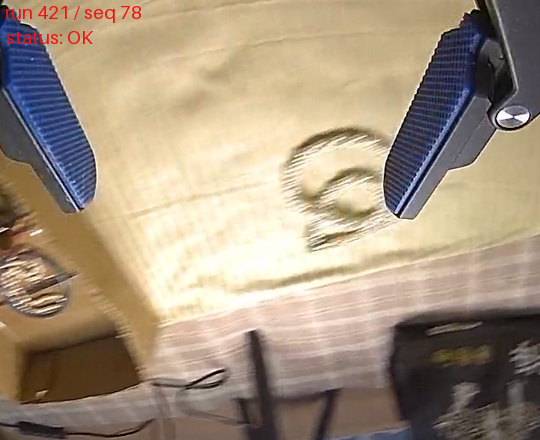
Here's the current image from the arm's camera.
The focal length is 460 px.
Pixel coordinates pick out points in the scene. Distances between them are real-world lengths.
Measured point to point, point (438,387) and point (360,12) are 11.5 in apart.
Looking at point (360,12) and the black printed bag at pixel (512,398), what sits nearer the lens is point (360,12).
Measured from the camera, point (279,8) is 9.8 in away.
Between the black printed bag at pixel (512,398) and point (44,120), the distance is 15.5 in.
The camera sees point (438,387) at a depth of 13.9 in.
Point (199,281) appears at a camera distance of 14.5 in.
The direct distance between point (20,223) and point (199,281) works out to 5.9 in.
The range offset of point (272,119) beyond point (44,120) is 7.9 in.
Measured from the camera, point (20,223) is 12.0 in away.
